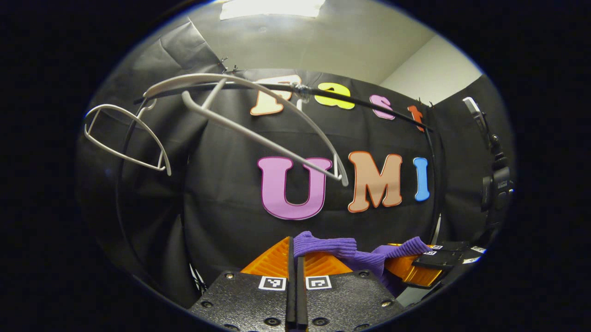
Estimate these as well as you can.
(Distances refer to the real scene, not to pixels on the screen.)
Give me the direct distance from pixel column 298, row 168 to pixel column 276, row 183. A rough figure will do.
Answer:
~4 inches
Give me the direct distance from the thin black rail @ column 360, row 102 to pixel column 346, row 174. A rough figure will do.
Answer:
~14 inches
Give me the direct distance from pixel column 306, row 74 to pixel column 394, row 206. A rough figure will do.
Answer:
~38 inches
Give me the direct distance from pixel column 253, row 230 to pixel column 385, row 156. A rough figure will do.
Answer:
~26 inches
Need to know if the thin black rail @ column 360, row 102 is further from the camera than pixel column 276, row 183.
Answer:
no
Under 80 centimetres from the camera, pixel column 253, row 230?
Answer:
yes
